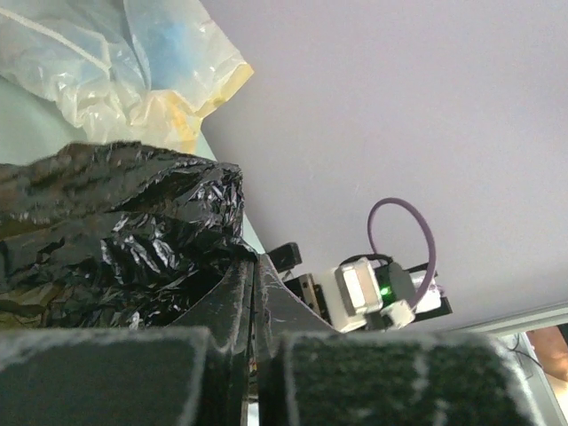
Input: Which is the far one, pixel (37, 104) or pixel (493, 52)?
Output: Pixel (493, 52)
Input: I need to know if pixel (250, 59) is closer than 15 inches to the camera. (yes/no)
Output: No
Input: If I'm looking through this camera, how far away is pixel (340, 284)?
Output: 12.7 inches
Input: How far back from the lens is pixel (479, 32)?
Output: 27.1 inches
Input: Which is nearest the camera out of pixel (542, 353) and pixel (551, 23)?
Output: Pixel (551, 23)
